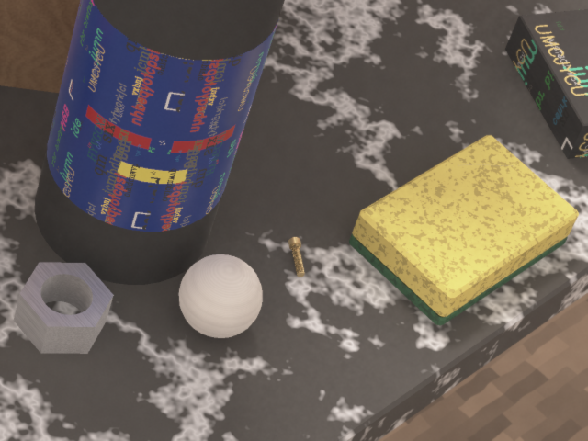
Let me know the depth of the nut at <55, 324>.
about 1049 millimeters
How far is the bolt at <297, 254> from where the picture was taken?
about 1134 millimeters
What's the straight distance from the point at <84, 144> over to the point at <39, 356>?
about 102 millimeters
Guess how far the ball at <220, 296> is from the lens.
about 1064 millimeters
the depth at the sponge at <463, 229>?
about 1145 millimeters
Distance of the point at <477, 277> from camera < 790 millimeters? Yes or no?
no
Tell me the distance from the camera to the point at <39, 356>.
about 1060 millimeters
